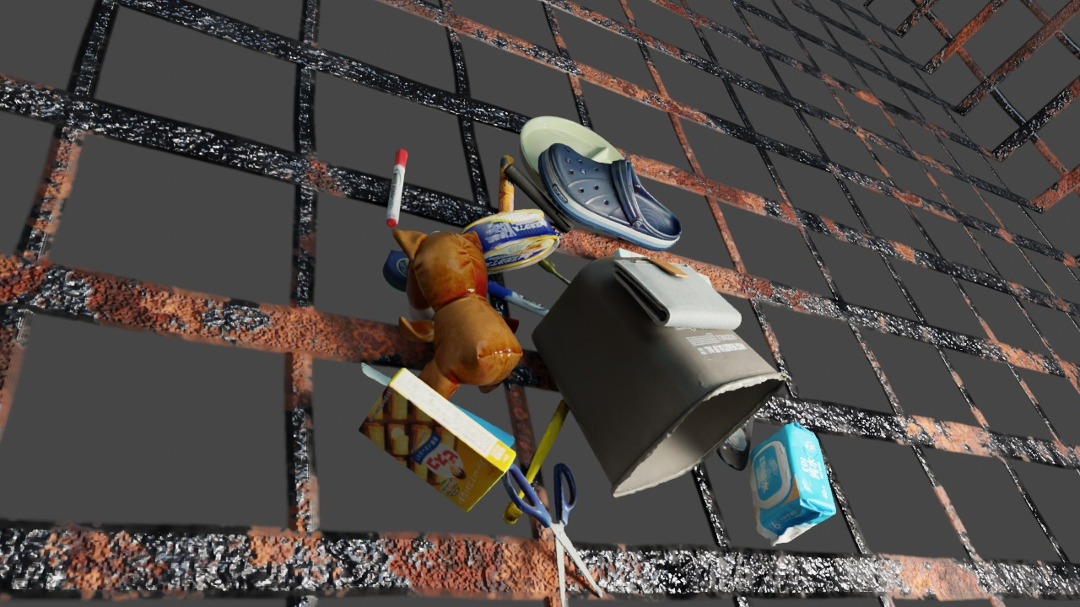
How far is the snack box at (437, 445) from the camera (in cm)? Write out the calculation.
Edge pixels: (362, 363), (514, 461)
Actual size ≈ 17.7 cm
Size in pixels = √((514 - 362)² + (461 - 363)²) = 181 px
Focal length ≈ 770 px
Distance from the camera = focal length · actual size / size in pixels = 770 · 17.7 / 181 = 75.3 cm
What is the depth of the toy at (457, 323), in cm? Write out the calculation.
Edge pixels: (419, 231), (483, 392)
Actual size ≈ 19.3 cm
Size in pixels = √((483 - 419)² + (392 - 231)²) = 173 px
Distance from the camera = focal length · actual size / size in pixels = 770 · 19.3 / 173 = 85.9 cm
